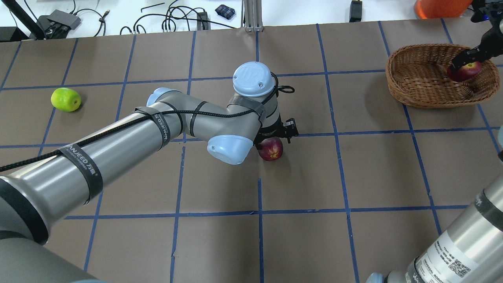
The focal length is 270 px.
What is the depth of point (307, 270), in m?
0.715
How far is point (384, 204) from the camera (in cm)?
77.4
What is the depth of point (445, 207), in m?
0.766
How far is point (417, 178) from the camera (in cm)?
80.3
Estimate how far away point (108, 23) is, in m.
1.248
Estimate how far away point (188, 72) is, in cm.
100.6
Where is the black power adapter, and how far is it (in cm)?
(355, 7), 116.8 cm
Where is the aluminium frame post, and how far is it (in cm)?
(251, 15), 99.9 cm
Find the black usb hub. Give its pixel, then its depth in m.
(58, 25), 1.227 m
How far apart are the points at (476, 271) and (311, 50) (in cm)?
82.8
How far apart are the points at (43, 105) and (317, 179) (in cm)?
98.9
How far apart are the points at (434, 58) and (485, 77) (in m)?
0.159
